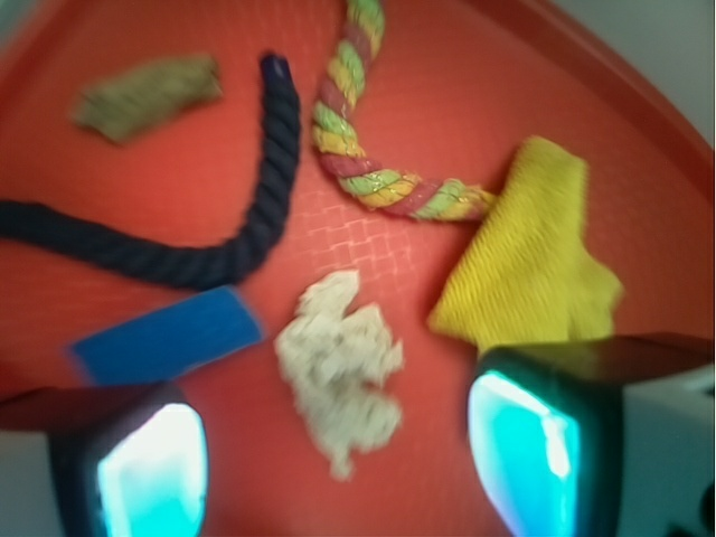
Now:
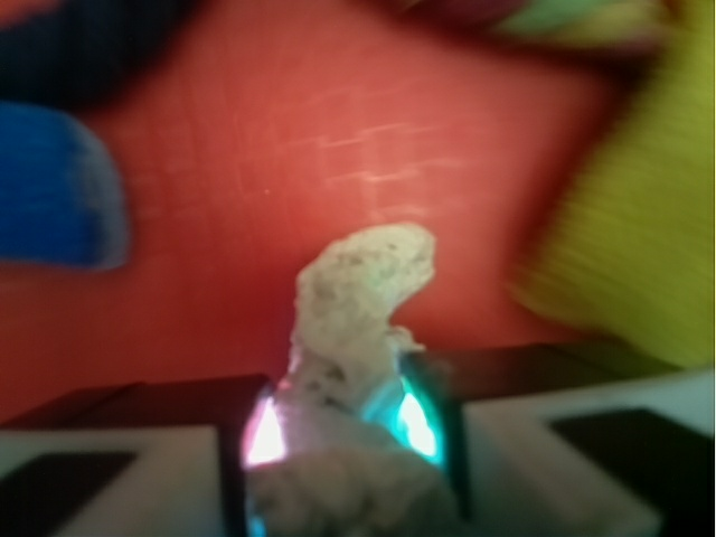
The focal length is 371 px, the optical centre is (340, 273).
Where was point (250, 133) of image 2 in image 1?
[311, 256]
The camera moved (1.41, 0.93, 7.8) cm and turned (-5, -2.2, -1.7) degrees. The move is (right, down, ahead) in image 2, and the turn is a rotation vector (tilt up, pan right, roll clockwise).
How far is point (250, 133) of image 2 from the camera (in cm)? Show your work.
In image 1: (311, 256)
Lens distortion: small
With the camera's turn undone = (311, 256) rotated by (5, 2.2, 1.7) degrees = (326, 223)
Disparity in y = 223 - 133 = 90 px
Pixels from centre = 223 - 273 = -50 px
Depth = (focal length * move down - pixels from centre * move ahead) / disparity = (371 * 0.93 - (-50) * 7.8) / 90 = (345.03 - (-390)) / 90 = 735.03 / 90 = 8.2 cm
